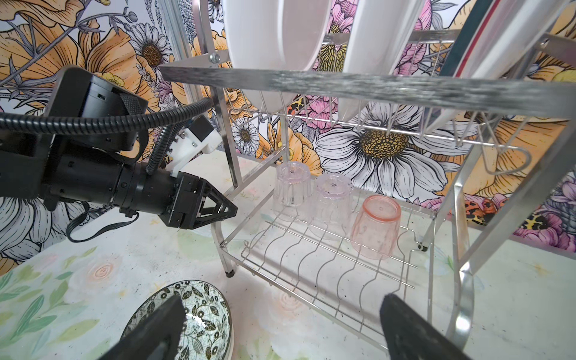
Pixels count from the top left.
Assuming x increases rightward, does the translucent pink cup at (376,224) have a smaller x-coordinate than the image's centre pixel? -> no
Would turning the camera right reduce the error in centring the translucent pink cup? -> yes
